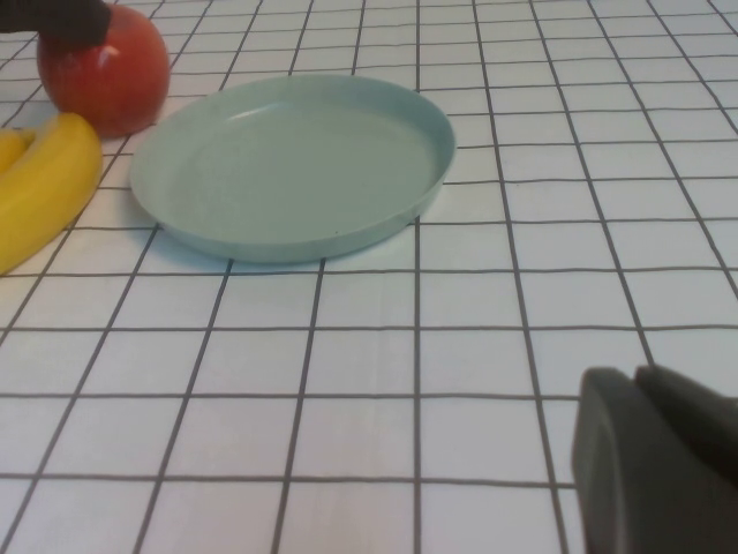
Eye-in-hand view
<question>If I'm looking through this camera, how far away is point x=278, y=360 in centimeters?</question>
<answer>30.5</answer>
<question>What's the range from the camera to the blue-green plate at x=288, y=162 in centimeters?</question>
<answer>42.5</answer>
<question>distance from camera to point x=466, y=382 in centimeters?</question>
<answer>28.9</answer>
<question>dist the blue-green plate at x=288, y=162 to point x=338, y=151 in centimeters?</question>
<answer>3.1</answer>
